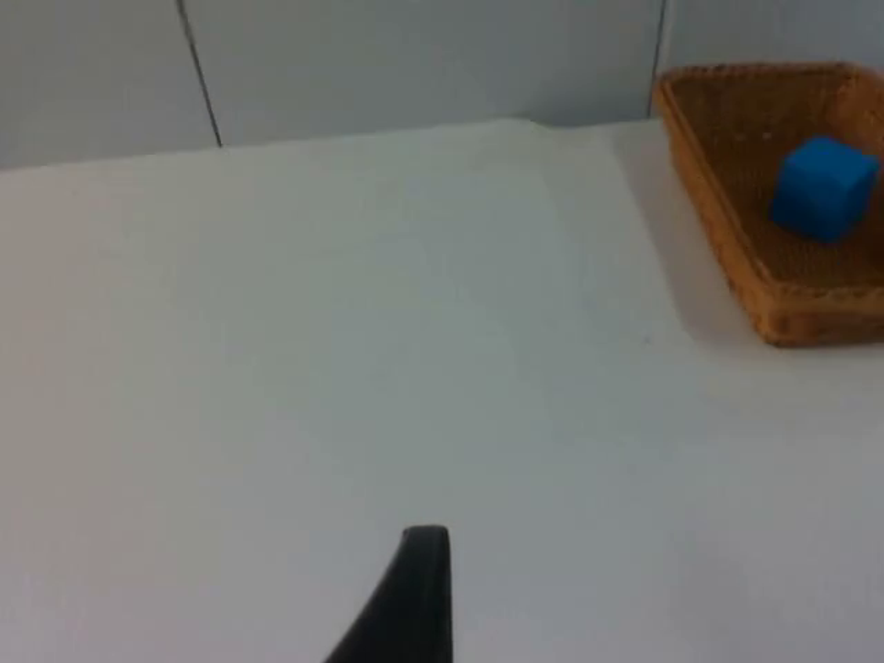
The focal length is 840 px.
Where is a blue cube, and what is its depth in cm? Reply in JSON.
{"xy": [825, 188], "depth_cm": 58.9}
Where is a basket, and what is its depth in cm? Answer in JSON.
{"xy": [718, 207], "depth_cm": 57.6}
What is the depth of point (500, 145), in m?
0.75
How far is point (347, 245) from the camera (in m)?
0.66
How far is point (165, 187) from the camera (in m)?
0.73
